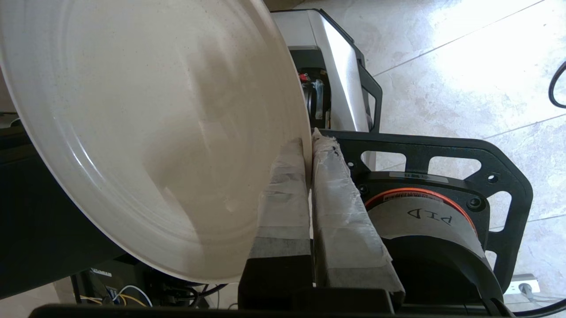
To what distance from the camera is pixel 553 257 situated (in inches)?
41.37

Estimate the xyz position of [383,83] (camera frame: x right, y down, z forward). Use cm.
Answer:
(35.6, -27.5, 101.8)

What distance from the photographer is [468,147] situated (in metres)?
0.205

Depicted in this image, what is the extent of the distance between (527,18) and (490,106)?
265 mm

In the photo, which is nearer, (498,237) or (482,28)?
(498,237)

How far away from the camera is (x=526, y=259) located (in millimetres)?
1082

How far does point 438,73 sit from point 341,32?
0.399 meters

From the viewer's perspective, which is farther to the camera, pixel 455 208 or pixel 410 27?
pixel 410 27

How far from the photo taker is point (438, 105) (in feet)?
3.234

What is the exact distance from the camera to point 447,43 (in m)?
0.914

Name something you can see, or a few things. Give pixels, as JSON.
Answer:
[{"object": "cream-beige plate", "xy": [145, 128]}]

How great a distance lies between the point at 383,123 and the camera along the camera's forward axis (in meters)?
1.066

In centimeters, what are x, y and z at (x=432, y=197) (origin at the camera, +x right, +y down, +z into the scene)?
(10.2, 2.6, 19.4)

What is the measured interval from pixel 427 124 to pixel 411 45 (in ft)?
0.925

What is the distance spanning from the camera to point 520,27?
837mm

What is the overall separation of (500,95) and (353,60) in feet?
1.708

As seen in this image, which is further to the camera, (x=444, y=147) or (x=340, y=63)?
(x=340, y=63)

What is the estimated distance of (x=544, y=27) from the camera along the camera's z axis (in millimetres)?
820
